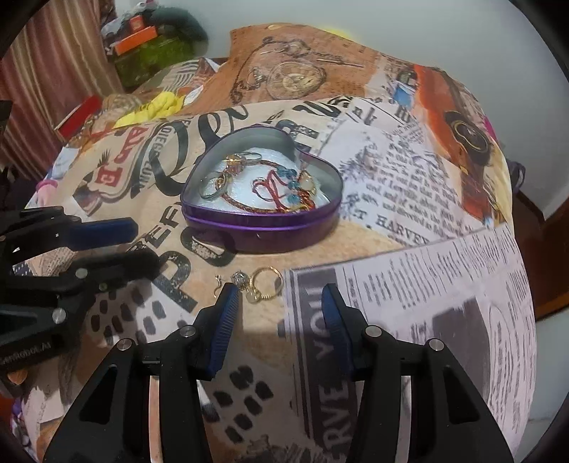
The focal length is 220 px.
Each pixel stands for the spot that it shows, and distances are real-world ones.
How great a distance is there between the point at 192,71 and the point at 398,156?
0.943 meters

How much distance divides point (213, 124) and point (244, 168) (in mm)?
130

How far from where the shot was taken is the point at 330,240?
145 mm

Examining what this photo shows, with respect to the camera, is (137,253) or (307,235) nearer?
(137,253)

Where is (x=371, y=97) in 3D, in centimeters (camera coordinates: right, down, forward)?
(15.2, -22.2, 28.1)

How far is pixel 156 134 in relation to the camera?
0.209m

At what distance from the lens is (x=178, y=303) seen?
11.4cm

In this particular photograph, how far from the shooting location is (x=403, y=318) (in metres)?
0.110

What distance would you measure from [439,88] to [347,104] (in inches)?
16.79

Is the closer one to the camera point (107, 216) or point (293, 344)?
point (293, 344)

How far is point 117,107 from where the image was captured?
59.4 centimetres

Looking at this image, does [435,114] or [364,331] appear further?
[435,114]

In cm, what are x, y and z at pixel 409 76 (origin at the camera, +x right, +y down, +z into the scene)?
(36.5, -44.0, 40.5)

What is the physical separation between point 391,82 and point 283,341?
514mm

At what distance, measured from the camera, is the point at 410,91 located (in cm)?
38.0

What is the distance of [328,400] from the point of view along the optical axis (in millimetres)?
87

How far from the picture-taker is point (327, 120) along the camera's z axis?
0.194 meters
